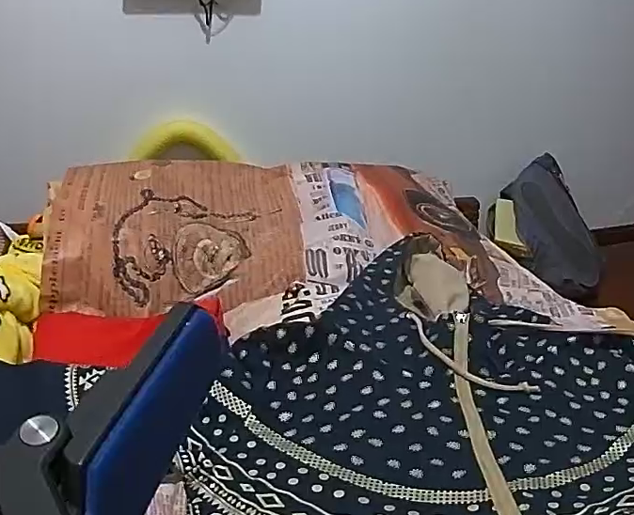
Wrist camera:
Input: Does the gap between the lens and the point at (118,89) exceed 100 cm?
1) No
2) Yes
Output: 2
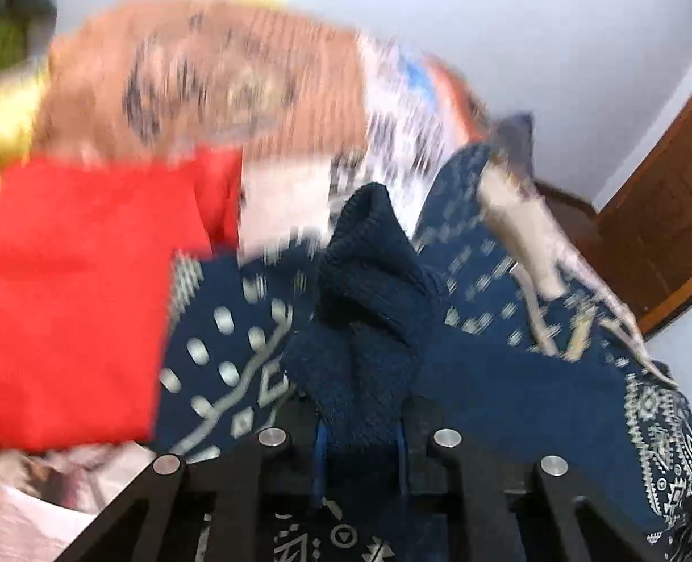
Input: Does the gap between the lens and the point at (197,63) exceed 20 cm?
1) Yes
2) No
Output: 1
